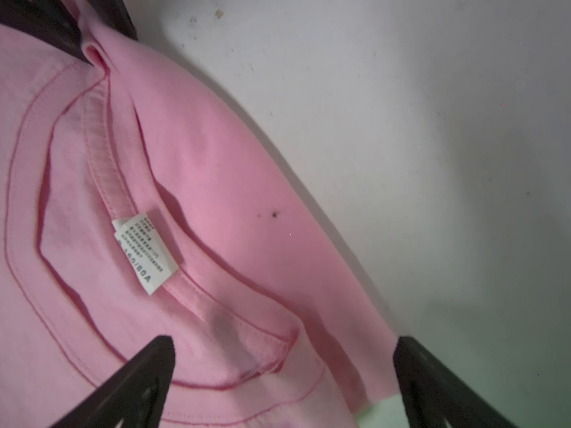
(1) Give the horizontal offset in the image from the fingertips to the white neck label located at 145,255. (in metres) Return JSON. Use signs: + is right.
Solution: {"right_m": -0.063}
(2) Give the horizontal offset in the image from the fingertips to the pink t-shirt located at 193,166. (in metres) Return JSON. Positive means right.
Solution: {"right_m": -0.042}
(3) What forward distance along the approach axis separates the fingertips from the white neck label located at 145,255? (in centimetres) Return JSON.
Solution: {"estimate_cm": 2.9}
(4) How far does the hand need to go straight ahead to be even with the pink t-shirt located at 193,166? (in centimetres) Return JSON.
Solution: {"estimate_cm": 5.2}
